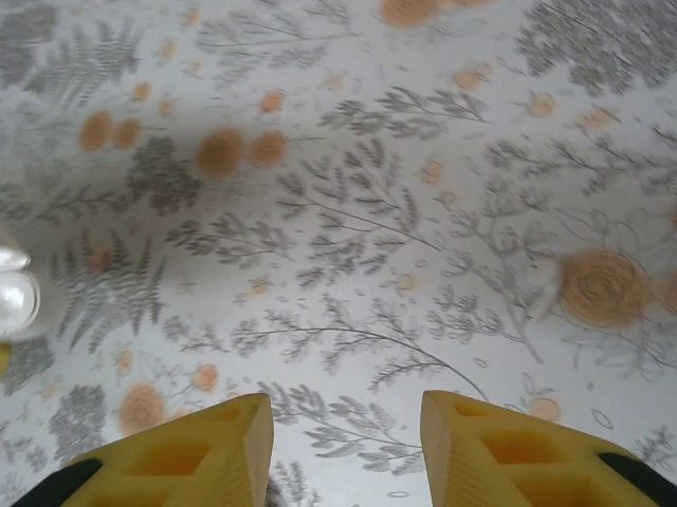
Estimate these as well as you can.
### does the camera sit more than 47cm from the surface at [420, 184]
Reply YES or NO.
NO

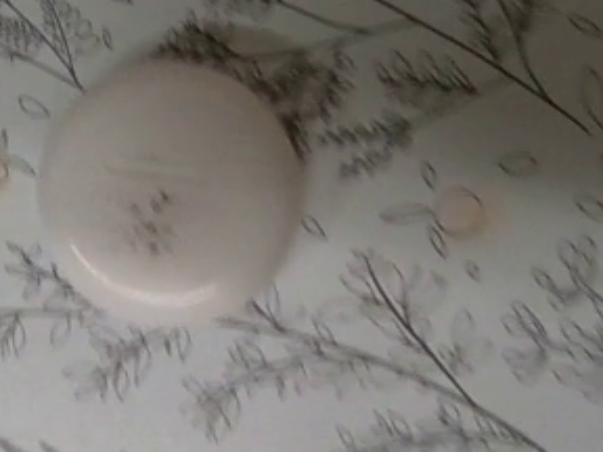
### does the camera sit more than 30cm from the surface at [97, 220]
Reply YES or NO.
NO

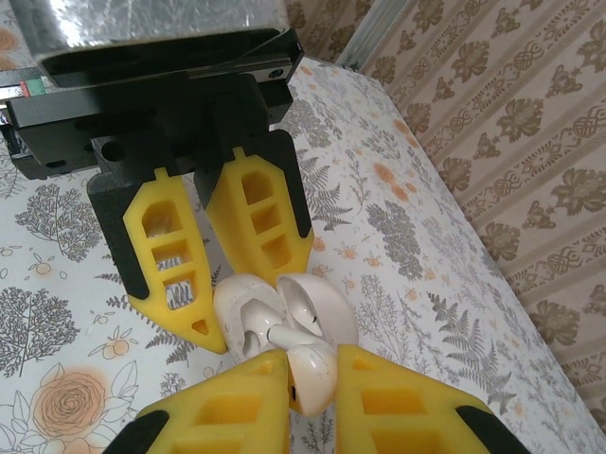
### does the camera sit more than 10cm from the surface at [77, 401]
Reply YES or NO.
YES

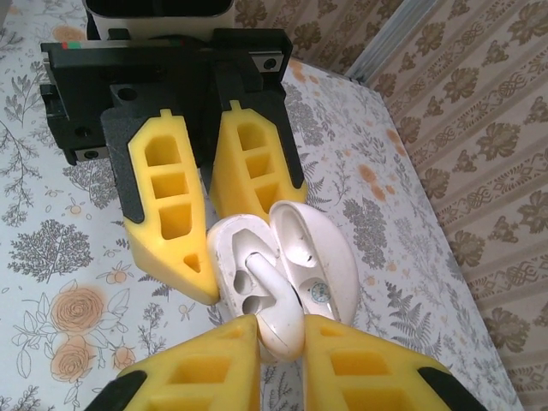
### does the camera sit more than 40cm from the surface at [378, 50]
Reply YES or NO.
YES

